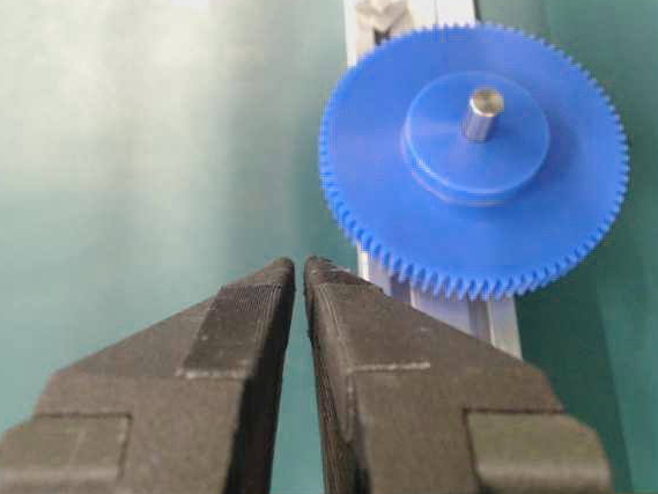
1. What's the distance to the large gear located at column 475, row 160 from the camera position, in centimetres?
The depth is 28.1 centimetres.
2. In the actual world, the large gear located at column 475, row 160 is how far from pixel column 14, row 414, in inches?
They're about 8.2 inches apart.
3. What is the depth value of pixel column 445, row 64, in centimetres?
It's 30.9 centimetres away.
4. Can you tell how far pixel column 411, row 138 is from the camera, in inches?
I'd estimate 11.3 inches.
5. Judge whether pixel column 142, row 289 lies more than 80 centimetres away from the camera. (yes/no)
No.
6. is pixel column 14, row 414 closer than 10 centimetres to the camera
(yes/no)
No.
